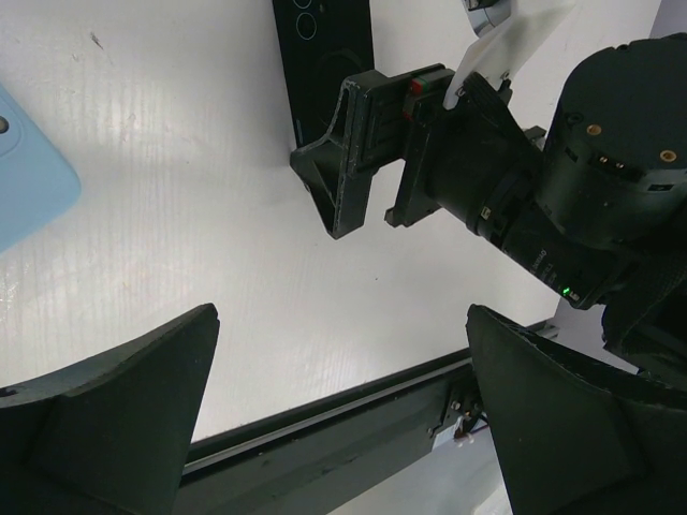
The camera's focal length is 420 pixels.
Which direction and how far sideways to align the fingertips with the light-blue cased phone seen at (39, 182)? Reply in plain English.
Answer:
Taken left-right from the claw, the light-blue cased phone seen at (39, 182) is located 14.6 centimetres to the left.
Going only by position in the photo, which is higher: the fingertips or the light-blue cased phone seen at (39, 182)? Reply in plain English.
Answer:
In the photo, the light-blue cased phone seen at (39, 182) appears higher than the fingertips.
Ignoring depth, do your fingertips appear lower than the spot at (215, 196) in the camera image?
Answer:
Yes.
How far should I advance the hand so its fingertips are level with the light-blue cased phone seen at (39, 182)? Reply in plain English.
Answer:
The forward distance from the fingertips along the tool axis to the light-blue cased phone seen at (39, 182) is 7.5 centimetres.
